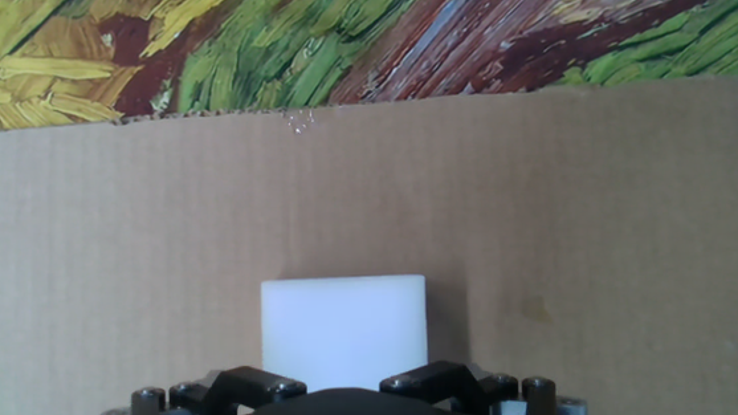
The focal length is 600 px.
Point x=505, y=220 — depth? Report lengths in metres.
0.284
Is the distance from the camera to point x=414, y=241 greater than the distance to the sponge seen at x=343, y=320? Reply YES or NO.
YES.
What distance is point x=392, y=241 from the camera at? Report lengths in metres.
0.282
